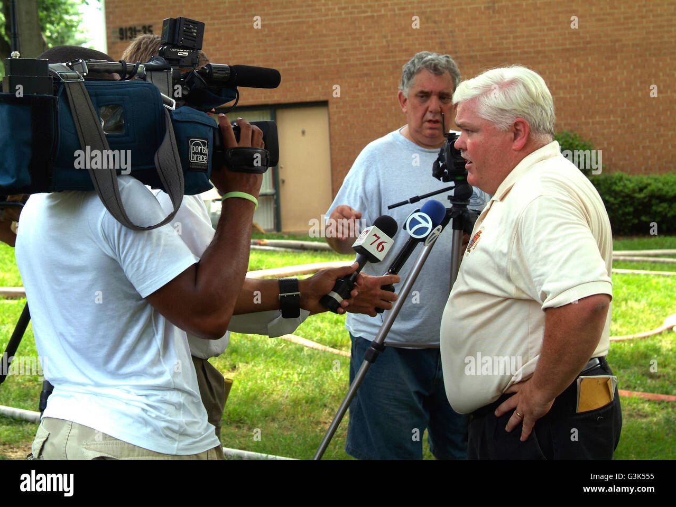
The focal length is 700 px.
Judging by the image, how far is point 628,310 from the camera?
23.7 feet

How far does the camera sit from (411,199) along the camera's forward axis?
10.8 feet

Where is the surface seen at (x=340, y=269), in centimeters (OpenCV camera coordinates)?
(1, 6, 257)

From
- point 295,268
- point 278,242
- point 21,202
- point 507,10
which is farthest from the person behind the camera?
point 507,10

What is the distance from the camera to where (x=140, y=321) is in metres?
1.83

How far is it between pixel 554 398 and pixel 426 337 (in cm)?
114

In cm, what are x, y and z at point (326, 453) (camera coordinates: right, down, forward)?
(-7, 125, 436)

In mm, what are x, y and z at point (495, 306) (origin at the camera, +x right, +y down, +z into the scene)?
(540, 181, 2383)

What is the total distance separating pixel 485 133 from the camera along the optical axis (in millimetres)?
2464

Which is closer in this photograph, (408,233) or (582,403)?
(582,403)

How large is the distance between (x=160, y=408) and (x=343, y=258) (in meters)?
8.67

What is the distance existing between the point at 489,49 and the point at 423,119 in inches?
470

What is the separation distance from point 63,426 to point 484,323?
138cm

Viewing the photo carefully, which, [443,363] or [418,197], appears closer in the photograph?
[443,363]

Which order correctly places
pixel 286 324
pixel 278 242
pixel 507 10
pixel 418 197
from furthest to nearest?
pixel 507 10 → pixel 278 242 → pixel 418 197 → pixel 286 324

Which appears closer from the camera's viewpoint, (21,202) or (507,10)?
(21,202)

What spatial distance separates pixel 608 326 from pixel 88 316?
5.73 feet

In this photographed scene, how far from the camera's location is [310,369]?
562cm

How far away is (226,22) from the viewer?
15169mm

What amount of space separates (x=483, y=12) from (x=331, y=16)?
126 inches

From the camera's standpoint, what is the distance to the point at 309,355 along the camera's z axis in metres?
5.90

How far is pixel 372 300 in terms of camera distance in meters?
2.70

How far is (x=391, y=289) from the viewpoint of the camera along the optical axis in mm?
2783
